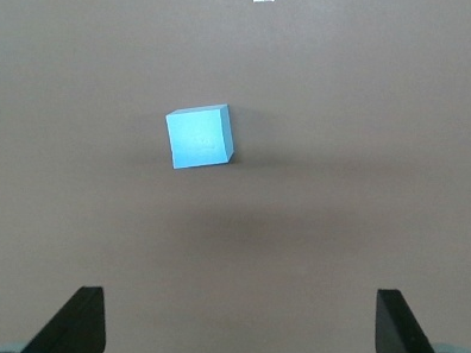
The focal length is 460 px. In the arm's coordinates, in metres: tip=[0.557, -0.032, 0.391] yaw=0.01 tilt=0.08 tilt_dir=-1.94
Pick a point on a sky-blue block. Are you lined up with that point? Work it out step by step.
Sky-blue block: at (200, 130)
Spot straight below the gripper: (272, 122)
Gap right in the image ≈ -0.076 m
Gap up in the image ≈ 0.003 m
Image right, in the arm's axes = (cos(yaw), sin(yaw)) = (cos(0.01), sin(0.01)) = (1.000, 0.010)
Image up, in the arm's axes = (-sin(yaw), cos(yaw)) = (-0.010, 1.000)
Move = gap right × image right + gap up × image up = -0.076 × (1.000, 0.010) + 0.003 × (-0.010, 1.000) = (-0.076, 0.002) m
New position = tip + move = (0.557, -0.032) + (-0.076, 0.002) = (0.481, -0.030) m
Length of the move = √((-0.076)² + 0.002²) = 0.076 m
Lined up (within 0.02 m)? 0.076 ≥ 0.02, so no
